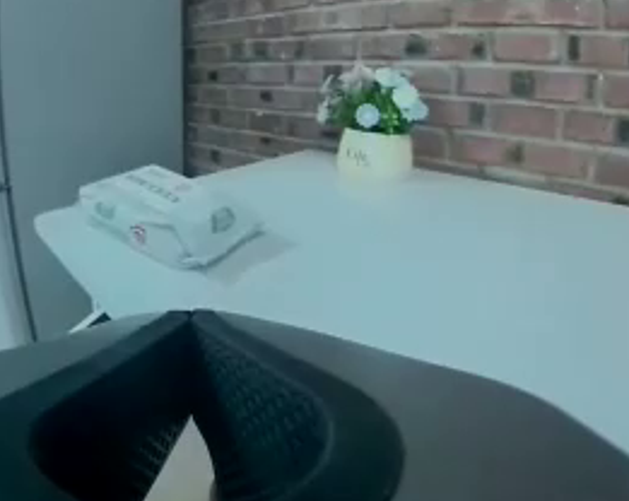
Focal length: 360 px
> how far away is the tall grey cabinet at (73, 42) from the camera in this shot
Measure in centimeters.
About 54.9cm.
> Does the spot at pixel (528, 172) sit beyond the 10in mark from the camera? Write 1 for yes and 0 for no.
1
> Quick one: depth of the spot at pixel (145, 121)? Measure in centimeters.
About 78.5cm.
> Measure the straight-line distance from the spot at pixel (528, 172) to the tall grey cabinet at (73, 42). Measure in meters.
About 0.900m.
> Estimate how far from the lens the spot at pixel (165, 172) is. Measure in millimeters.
About 372mm.
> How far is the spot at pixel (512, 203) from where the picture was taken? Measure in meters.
About 0.538m.
